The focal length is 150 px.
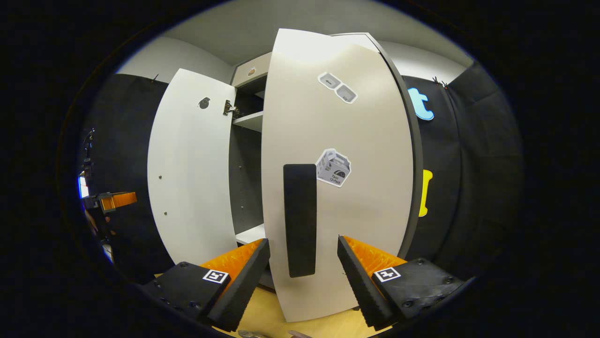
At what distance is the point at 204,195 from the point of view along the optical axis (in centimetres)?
35.5

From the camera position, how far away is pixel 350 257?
0.100 metres

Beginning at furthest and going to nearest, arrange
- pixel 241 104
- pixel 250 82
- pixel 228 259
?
pixel 241 104 → pixel 250 82 → pixel 228 259

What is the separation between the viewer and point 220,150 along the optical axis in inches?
15.85

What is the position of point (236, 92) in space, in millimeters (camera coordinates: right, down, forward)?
(-228, -326, 429)

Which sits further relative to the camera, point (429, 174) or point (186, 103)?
point (429, 174)

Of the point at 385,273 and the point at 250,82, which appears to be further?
the point at 250,82

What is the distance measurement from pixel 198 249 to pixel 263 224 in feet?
1.054

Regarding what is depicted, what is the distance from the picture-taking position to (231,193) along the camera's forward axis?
0.452 metres

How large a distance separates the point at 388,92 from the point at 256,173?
1.725 ft

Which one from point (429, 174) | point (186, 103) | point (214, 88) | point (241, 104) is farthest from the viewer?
point (429, 174)

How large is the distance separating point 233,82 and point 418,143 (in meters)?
0.597

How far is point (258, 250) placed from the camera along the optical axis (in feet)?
0.380

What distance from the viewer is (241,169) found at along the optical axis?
492 millimetres

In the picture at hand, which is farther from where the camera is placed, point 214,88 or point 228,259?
point 214,88

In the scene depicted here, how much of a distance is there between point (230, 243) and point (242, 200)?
0.181 m

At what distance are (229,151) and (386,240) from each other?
1.613 ft

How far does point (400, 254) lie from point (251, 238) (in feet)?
1.453

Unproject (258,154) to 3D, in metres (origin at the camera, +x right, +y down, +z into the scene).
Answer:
(-0.169, -0.082, 0.583)

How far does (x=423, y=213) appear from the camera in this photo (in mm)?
632

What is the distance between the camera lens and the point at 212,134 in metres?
0.370

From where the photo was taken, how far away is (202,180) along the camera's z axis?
35.0cm

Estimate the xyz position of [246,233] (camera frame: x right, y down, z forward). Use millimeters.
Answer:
(-201, 252, 485)
